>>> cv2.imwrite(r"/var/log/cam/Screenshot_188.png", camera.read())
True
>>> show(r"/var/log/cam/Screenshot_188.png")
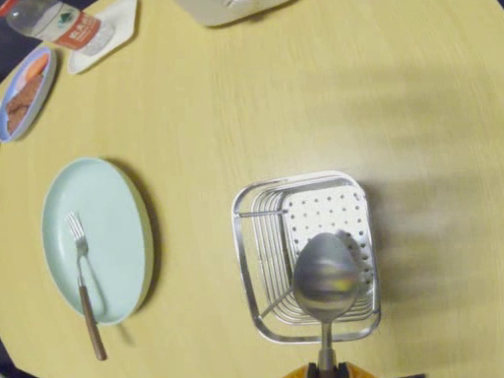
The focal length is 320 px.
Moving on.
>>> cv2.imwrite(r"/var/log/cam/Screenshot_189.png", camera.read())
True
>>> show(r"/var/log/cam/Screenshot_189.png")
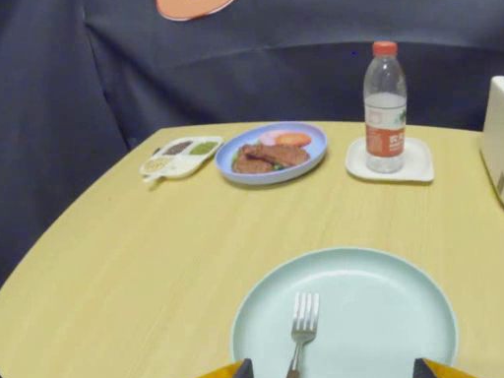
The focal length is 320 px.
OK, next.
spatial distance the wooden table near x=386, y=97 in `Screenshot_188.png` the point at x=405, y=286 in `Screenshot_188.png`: 19.8 centimetres
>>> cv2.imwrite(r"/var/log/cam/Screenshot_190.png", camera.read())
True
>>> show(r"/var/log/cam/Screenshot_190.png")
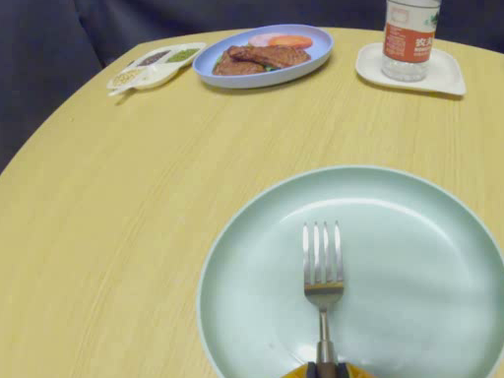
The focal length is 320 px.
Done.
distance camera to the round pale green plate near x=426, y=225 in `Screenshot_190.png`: 20.3 centimetres
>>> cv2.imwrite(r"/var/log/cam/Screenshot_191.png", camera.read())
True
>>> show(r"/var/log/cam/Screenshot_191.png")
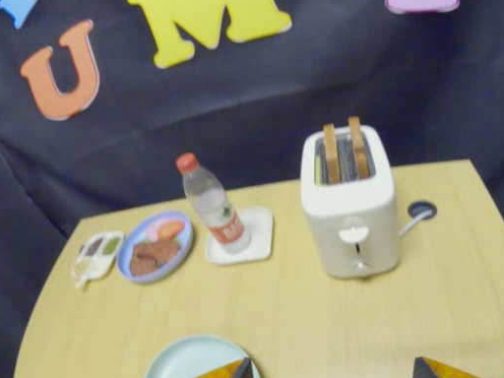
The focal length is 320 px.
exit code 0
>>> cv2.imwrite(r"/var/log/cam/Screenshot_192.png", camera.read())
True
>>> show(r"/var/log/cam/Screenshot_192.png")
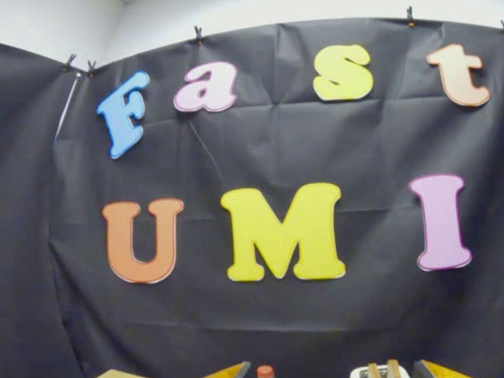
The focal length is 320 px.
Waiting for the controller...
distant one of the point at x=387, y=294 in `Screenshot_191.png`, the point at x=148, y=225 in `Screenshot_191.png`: the point at x=148, y=225 in `Screenshot_191.png`
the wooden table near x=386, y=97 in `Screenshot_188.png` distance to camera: 25.9 centimetres
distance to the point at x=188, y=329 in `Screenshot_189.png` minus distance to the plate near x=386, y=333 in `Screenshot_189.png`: 6.7 centimetres
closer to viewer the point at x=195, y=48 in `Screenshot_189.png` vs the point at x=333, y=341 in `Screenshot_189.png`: the point at x=333, y=341 in `Screenshot_189.png`
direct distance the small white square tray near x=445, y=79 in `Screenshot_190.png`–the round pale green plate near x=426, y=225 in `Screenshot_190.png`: 26.9 centimetres
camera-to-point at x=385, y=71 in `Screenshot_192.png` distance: 92.2 centimetres
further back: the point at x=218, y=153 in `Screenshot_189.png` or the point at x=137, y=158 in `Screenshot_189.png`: the point at x=137, y=158 in `Screenshot_189.png`
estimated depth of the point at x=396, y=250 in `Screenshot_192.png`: 77.2 centimetres
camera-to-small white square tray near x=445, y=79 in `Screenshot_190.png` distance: 33.7 centimetres
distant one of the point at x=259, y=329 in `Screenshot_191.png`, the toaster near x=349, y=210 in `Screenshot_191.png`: the point at x=259, y=329 in `Screenshot_191.png`
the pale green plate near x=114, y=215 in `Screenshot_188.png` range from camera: 34.4 centimetres
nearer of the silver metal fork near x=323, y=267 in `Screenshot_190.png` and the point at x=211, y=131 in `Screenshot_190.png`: the silver metal fork near x=323, y=267 in `Screenshot_190.png`
